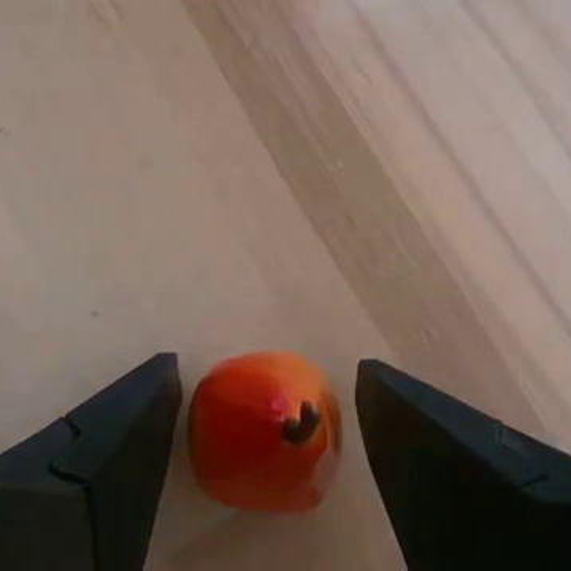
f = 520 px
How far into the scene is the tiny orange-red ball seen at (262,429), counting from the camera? Maybe 8.8 cm.
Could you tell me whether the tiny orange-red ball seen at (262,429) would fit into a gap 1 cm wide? no
